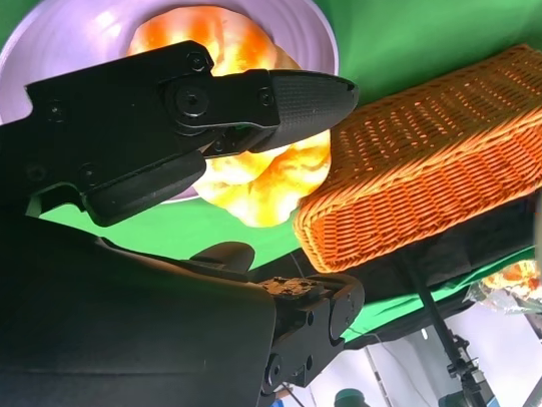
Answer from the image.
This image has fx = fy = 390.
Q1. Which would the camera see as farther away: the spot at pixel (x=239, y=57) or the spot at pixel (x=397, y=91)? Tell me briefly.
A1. The spot at pixel (x=397, y=91) is farther.

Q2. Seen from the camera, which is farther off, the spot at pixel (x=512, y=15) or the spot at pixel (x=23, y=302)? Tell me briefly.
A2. The spot at pixel (x=512, y=15) is the farther one.

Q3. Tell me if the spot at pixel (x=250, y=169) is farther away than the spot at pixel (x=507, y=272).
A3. nope

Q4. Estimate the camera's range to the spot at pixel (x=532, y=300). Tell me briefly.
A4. About 876 mm.

